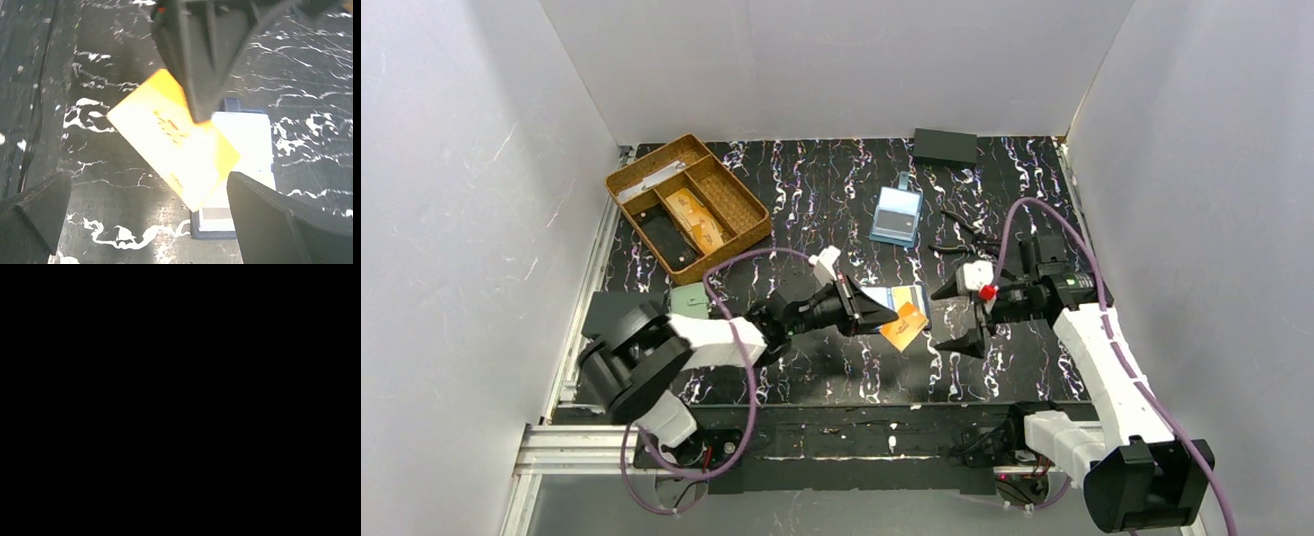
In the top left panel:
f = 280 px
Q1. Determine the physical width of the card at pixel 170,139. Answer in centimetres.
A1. 4.3 centimetres

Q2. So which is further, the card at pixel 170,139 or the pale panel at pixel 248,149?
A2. the pale panel

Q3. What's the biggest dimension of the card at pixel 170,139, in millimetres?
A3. 86 millimetres

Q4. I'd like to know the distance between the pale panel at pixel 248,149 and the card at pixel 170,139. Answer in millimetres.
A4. 178 millimetres

